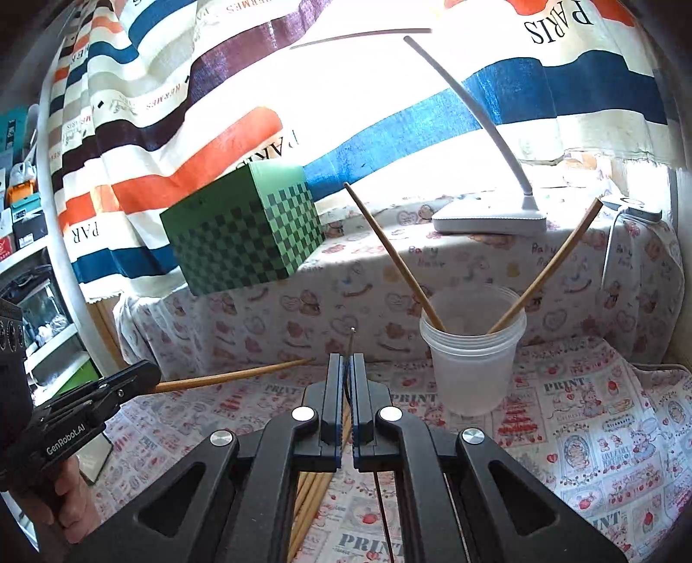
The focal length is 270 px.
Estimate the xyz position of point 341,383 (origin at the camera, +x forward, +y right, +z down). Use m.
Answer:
(0.099, -0.002, 0.036)

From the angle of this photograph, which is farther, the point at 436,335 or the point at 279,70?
the point at 279,70

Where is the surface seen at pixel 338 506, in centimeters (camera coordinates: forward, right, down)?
(16.9, -0.6, 18.0)

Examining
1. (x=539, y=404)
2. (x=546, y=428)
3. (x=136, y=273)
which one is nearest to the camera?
(x=546, y=428)

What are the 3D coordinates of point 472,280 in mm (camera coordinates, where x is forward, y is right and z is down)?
(258, 133, -12)

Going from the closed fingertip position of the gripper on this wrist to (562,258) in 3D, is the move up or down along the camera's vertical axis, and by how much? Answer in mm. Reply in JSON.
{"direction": "up", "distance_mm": 61}

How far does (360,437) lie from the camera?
0.074 meters

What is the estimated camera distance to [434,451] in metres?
0.061

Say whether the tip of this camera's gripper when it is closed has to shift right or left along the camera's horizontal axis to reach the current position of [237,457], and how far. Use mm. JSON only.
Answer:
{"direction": "left", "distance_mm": 32}

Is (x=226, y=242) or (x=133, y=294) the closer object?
(x=226, y=242)

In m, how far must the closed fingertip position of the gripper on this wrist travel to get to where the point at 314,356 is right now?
0.245

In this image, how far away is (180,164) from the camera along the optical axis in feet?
1.064

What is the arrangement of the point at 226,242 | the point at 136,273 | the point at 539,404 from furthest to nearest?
the point at 136,273 → the point at 226,242 → the point at 539,404

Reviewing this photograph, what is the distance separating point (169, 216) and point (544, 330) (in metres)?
0.499

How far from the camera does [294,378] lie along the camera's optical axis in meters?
0.355

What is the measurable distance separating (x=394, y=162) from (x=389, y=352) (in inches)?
9.99

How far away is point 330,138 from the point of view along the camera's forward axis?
0.342 meters

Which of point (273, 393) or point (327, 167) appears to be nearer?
point (273, 393)

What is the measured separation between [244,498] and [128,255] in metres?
0.536

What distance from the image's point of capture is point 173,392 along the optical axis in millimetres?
399

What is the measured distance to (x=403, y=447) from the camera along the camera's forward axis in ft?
0.211

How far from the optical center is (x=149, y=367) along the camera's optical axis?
0.148 metres

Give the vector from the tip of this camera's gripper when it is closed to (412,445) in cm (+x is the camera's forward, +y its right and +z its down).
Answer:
(-6.5, 1.7, 0.6)

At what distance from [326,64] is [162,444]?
0.592 metres

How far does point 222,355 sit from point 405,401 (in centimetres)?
32.0

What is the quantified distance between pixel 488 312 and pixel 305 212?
256mm

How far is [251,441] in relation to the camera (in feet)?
0.226
